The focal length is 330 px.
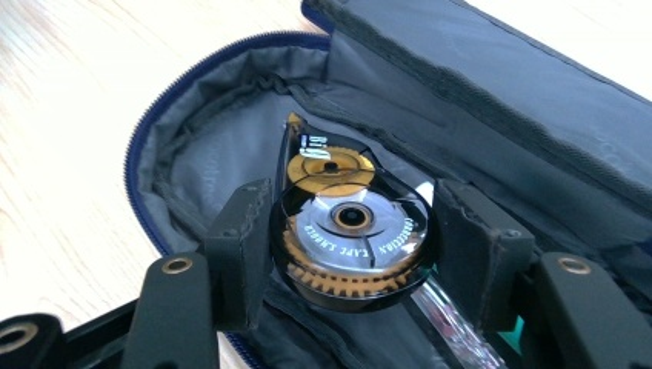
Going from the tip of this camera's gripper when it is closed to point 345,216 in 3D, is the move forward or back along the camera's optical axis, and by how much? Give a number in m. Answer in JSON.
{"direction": "back", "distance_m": 0.018}

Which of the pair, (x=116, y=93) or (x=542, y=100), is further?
(x=116, y=93)

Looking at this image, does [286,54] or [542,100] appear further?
[286,54]

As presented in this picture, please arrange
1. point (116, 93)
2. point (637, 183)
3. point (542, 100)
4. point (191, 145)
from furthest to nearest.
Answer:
1. point (116, 93)
2. point (191, 145)
3. point (542, 100)
4. point (637, 183)

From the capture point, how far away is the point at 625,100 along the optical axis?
0.152 metres

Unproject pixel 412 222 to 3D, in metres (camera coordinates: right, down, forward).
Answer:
(0.025, 0.010, 0.094)

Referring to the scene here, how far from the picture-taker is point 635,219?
0.113 metres

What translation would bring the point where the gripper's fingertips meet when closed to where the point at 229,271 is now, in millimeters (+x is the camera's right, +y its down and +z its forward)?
(-29, 10, -40)

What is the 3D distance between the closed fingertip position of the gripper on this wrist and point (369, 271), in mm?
30

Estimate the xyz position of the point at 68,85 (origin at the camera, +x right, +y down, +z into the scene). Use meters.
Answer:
(-0.158, -0.062, 0.204)

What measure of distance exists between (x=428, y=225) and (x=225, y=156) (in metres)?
0.104

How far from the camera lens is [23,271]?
0.158 meters

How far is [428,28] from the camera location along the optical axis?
0.160 metres

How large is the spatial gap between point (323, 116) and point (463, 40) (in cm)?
7.7

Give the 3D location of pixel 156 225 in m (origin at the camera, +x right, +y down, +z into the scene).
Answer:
(-0.062, 0.014, 0.122)

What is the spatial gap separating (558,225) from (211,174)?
0.153 meters

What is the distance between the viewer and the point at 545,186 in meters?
0.130

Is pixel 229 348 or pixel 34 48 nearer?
pixel 229 348

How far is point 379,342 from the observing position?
0.129 m

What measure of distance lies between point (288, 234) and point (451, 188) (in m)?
0.047

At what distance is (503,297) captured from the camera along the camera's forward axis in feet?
0.240

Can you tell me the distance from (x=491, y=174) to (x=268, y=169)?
0.332 feet

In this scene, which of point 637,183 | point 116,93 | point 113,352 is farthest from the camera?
point 116,93

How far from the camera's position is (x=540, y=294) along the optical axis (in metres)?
0.064

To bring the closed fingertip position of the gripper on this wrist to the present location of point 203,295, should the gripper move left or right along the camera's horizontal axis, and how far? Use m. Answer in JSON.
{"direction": "left", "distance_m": 0.031}

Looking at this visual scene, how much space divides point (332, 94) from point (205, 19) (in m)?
0.115

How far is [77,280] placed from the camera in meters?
0.155
